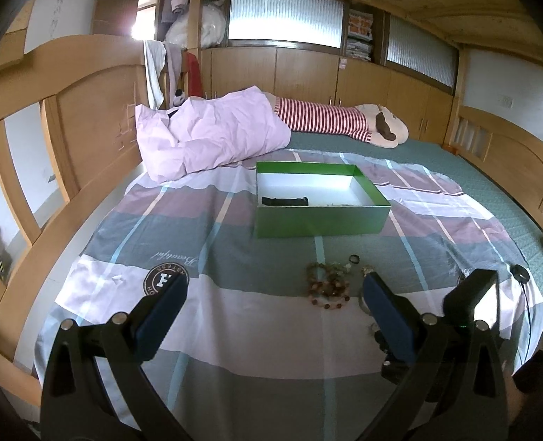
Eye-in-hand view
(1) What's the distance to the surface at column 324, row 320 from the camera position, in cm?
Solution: ~28.0 centimeters
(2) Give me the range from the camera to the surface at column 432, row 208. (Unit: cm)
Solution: ~52.9 centimeters
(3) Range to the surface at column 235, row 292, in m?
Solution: ~0.313 meters
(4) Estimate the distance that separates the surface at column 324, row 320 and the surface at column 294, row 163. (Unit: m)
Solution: ~0.384 meters
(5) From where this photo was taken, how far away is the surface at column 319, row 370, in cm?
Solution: ~22.1 centimeters
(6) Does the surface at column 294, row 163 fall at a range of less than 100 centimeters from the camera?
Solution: yes
